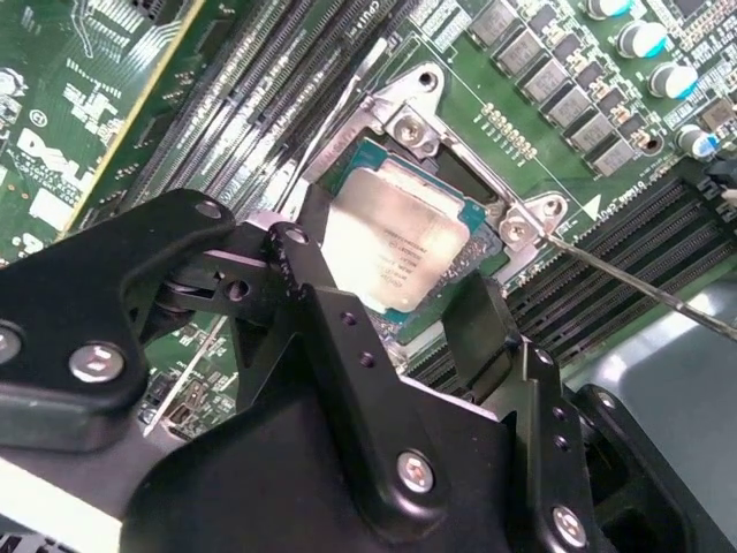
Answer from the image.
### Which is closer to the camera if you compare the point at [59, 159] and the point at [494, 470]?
the point at [494, 470]

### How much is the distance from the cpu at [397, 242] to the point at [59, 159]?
0.114 meters

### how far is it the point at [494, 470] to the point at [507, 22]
0.105 meters

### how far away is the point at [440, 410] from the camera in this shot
0.088 meters

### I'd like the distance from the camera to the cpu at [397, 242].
0.147 meters

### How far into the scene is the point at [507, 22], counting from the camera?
0.115 meters

